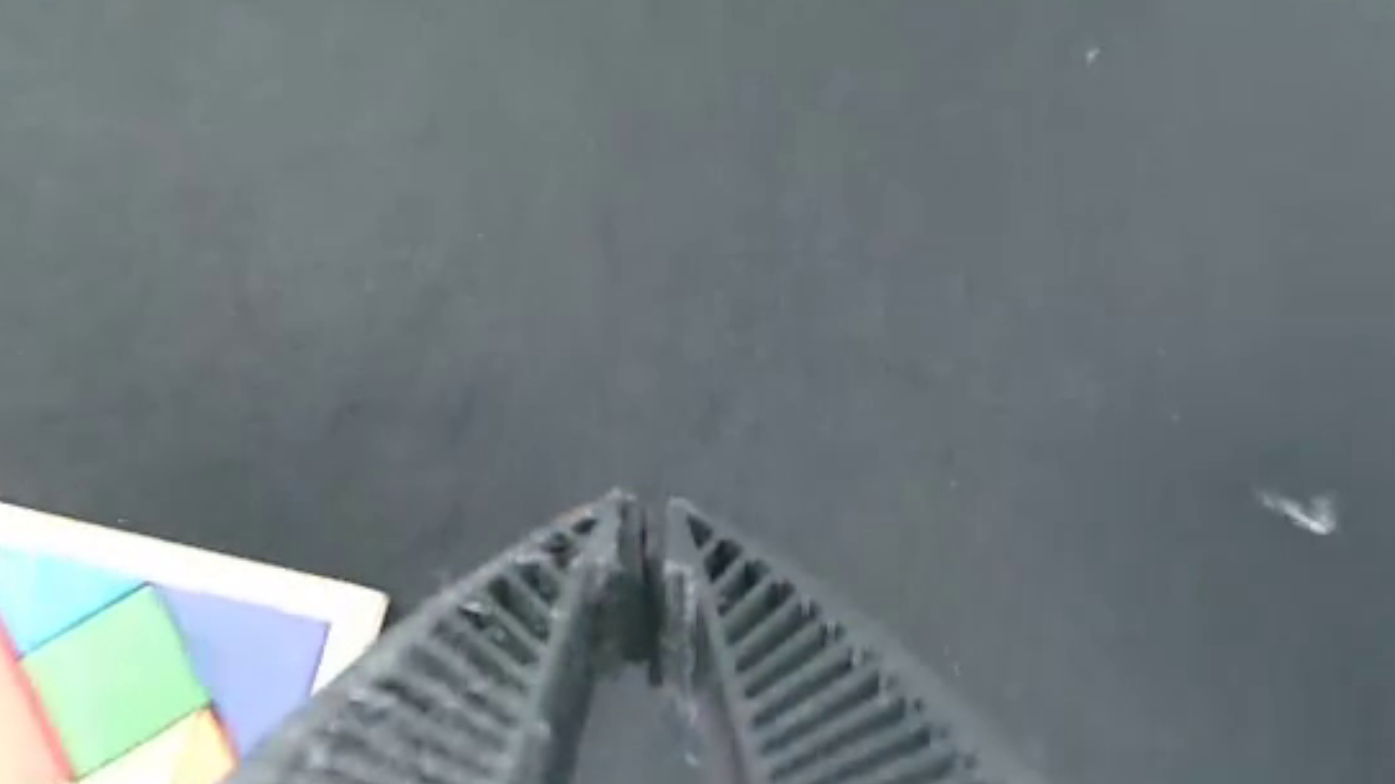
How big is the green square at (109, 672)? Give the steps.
Actual size ≈ 3.4 cm
Endpoints: (81, 622), (147, 738)
Apparent size = sqrt((147 - 81)^2 + (738 - 622)^2) = 133 px
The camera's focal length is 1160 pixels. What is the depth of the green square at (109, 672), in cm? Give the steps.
Depth = focal length * actual size / apparent size = 1160 * 3.4 / 133 = 29.7 cm
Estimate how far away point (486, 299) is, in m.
0.325
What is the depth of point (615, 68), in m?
0.343
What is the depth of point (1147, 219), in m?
0.343
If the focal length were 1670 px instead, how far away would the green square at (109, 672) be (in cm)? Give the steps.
Depth = focal length * actual size / apparent size = 1670 * 3.4 / 133 = 42.7 cm
